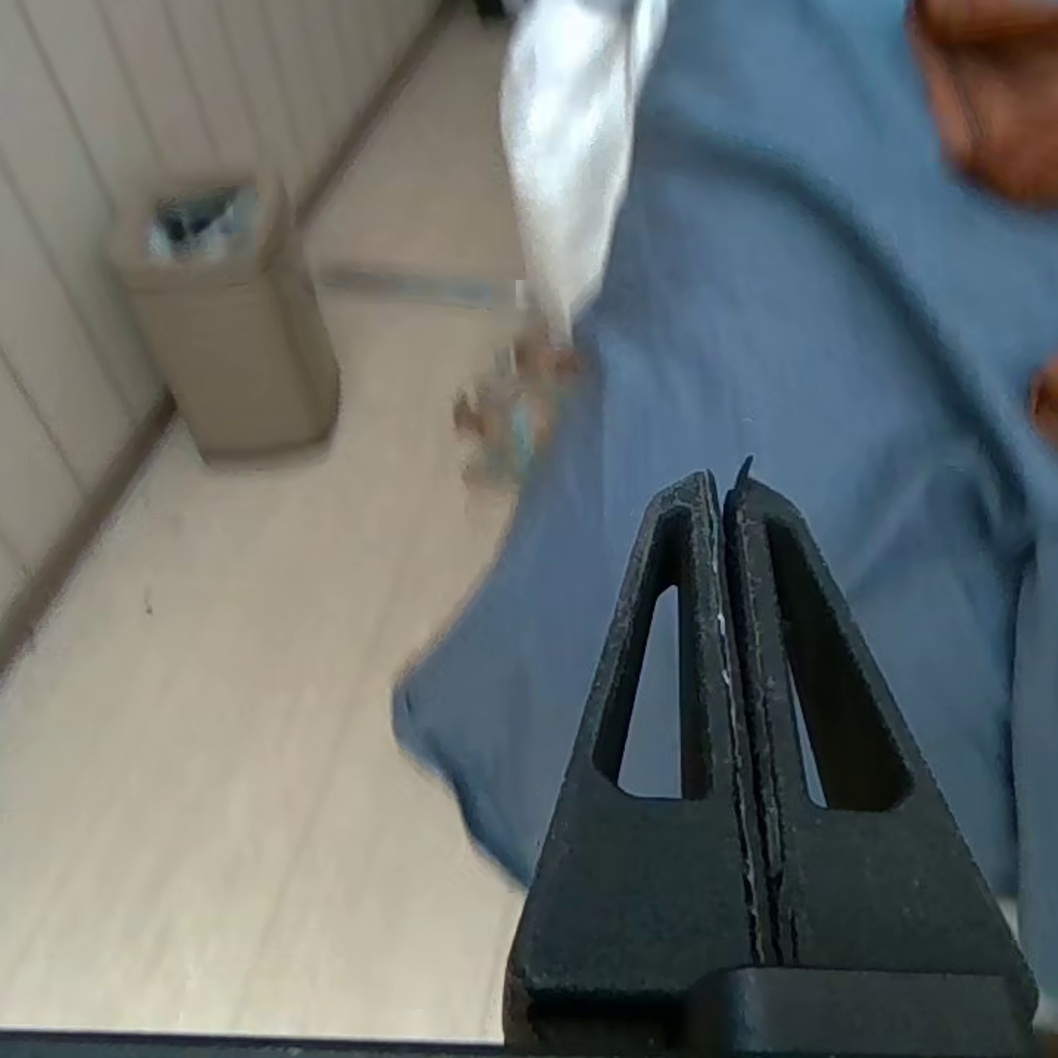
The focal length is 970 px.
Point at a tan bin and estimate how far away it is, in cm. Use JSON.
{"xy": [224, 308], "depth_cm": 101.0}
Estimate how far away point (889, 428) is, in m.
0.36
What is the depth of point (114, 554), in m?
1.07
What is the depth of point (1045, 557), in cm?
31.3
